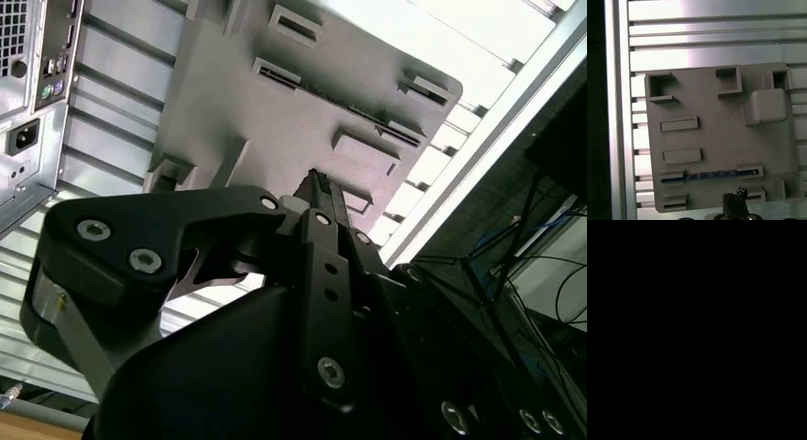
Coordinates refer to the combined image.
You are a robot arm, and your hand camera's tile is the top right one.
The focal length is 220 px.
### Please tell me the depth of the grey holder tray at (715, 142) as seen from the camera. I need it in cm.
Close to 31.9 centimeters.

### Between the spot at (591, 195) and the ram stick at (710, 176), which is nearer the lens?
That would be the ram stick at (710, 176).

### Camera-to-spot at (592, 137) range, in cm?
Approximately 120.9 centimeters.

